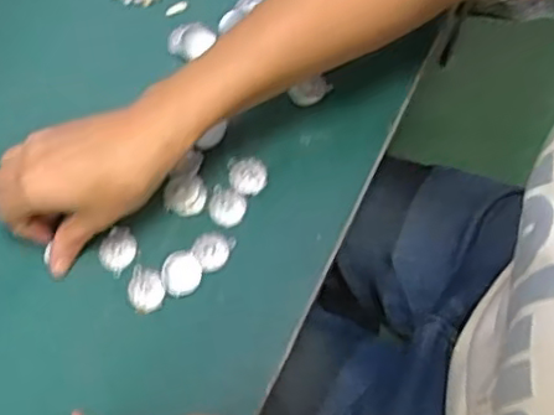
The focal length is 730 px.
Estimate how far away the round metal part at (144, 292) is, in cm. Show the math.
Endpoints: (146, 268), (146, 313)
Physical span ≈ 2.8 cm
Span in pixels = 313 − 268 = 45 px
Distance from the camera = focal length × physical span / span in pixels = 730 × 2.8 / 45 = 45.4 cm
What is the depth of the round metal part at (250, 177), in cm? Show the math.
Endpoints: (248, 157), (248, 197)
Physical span ≈ 2.6 cm
Span in pixels = 197 − 157 = 40 px
Distance from the camera = focal length × physical span / span in pixels = 730 × 2.6 / 40 = 47.5 cm
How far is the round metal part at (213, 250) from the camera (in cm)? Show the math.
Endpoints: (203, 234), (223, 267)
Physical span ≈ 2.4 cm
Span in pixels = √((223 − 203)² + (267 − 234)²) = 39 px
Distance from the camera = focal length × physical span / span in pixels = 730 × 2.4 / 39 = 44.9 cm
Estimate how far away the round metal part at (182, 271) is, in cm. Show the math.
Endpoints: (182, 250), (182, 297)
Physical span ≈ 2.8 cm
Span in pixels = 297 − 250 = 47 px
Distance from the camera = focal length × physical span / span in pixels = 730 × 2.8 / 47 = 43.5 cm
